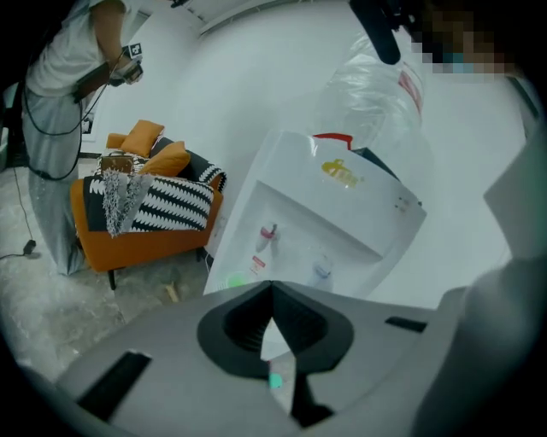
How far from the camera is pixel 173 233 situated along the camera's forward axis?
0.532m

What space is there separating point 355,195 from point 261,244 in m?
0.165

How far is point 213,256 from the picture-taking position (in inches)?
32.34

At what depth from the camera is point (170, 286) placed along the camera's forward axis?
57.0cm

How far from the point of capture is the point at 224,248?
284 millimetres

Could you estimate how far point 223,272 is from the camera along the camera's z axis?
312mm

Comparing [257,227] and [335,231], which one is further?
[257,227]

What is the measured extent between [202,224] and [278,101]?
0.735 m

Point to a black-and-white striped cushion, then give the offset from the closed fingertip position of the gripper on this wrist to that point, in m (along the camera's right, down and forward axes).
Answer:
[170, 201], offset (-0.412, -0.125, 0.317)

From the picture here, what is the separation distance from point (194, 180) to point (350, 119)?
0.776 meters

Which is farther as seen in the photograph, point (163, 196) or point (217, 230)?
point (217, 230)

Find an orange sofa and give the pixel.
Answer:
(144, 235)

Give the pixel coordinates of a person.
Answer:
(55, 144)

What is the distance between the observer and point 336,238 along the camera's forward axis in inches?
8.27

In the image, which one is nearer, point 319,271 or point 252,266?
point 319,271

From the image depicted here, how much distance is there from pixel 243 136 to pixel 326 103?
548mm

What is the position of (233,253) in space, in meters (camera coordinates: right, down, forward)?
(-0.094, 0.080, 0.292)

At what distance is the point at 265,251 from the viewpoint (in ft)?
0.903

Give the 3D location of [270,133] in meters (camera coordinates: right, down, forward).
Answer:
(-0.005, -0.155, 0.207)

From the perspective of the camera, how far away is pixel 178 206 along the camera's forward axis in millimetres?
462
